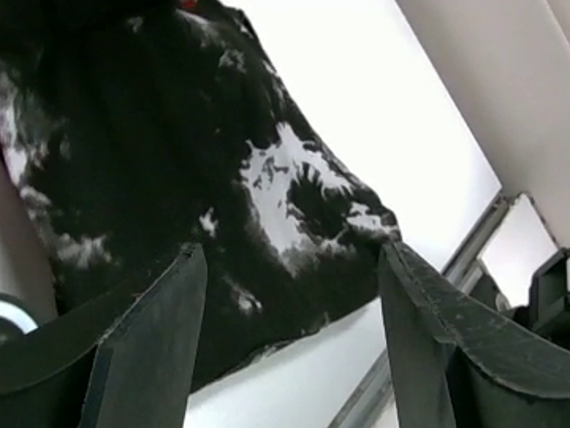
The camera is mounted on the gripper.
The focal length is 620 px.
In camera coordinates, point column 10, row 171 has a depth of 30 centimetres.
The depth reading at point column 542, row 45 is 71 centimetres.
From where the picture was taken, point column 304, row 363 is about 43 centimetres away.
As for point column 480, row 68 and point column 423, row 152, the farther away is point column 480, row 68.
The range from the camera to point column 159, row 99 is 37 centimetres.
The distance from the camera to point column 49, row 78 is 33 centimetres.
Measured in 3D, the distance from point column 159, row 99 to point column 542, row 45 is 52 centimetres.
